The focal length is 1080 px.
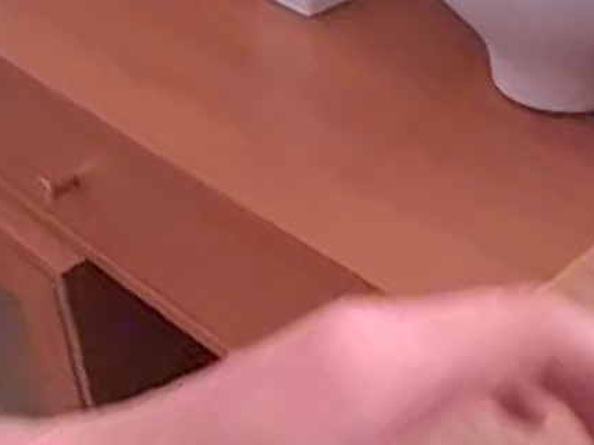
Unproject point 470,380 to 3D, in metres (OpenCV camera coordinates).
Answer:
(0.037, 0.034, 0.229)

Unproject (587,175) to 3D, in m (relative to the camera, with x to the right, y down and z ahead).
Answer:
(0.184, -0.029, 0.668)

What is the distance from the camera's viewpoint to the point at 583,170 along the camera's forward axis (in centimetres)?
66.7

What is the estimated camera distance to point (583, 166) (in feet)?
2.188

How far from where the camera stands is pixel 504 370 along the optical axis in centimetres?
22.9

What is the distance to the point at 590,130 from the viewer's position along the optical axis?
660mm

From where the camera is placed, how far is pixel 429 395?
8.97 inches

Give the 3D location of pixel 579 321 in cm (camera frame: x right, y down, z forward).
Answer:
(6.2, 2.2, 23.4)

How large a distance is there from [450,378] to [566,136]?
1.527 feet

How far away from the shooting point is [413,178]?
70.3cm

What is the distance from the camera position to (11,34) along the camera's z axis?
3.875 feet

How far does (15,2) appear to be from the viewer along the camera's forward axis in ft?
3.785

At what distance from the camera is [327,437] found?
228mm
